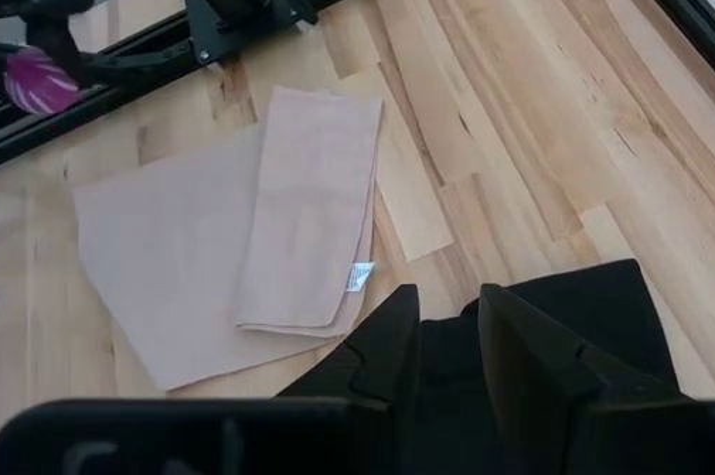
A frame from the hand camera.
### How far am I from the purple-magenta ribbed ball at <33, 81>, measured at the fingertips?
42.9 cm

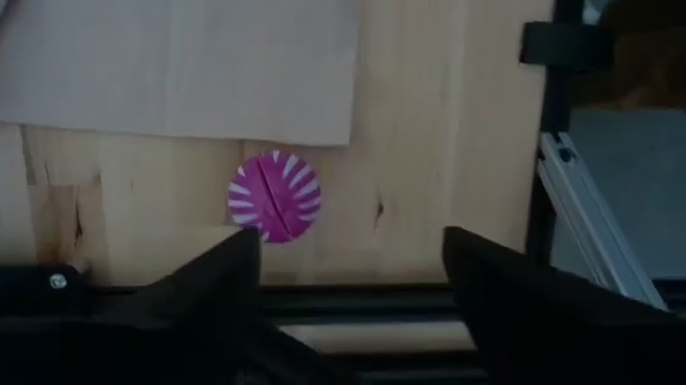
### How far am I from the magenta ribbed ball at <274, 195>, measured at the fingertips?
10.4 cm

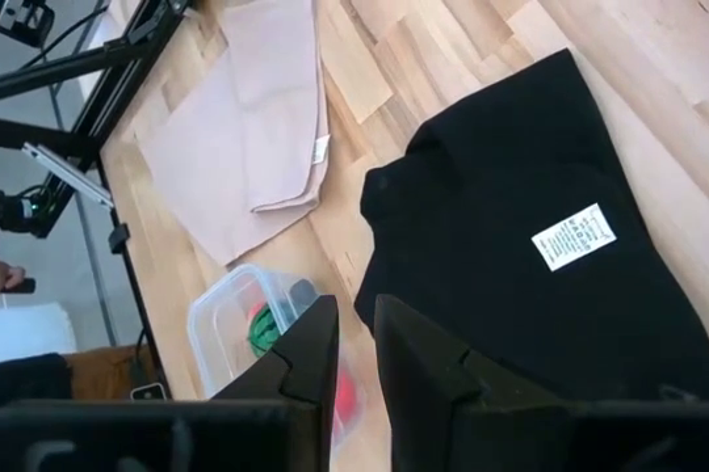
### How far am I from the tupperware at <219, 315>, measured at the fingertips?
34.3 cm

